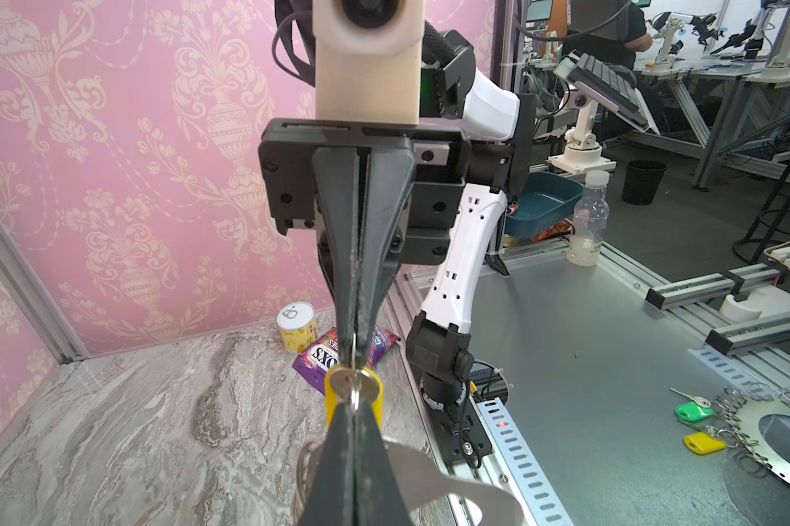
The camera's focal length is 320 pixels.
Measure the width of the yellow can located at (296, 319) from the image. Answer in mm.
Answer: approx. 70 millimeters
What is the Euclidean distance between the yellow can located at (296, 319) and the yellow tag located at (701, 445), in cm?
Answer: approx. 61.2 centimeters
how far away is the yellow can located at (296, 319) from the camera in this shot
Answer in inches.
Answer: approx. 24.9 inches
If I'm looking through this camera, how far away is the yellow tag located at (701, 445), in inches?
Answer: approx. 16.5 inches
